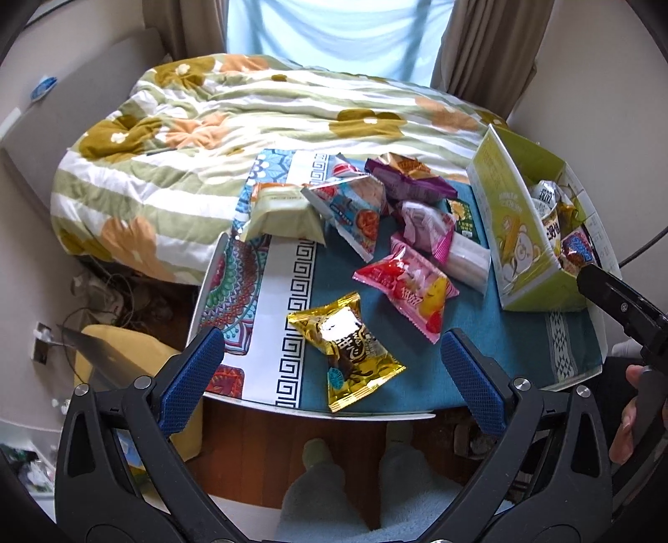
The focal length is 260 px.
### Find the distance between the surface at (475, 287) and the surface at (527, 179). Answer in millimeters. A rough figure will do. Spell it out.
three hundred thirty-nine millimetres

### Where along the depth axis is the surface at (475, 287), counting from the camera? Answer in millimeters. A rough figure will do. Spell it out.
three hundred forty-five millimetres

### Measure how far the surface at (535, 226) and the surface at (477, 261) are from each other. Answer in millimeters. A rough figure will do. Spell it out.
one hundred four millimetres

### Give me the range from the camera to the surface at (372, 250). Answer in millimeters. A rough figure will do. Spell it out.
three hundred thirty-five millimetres

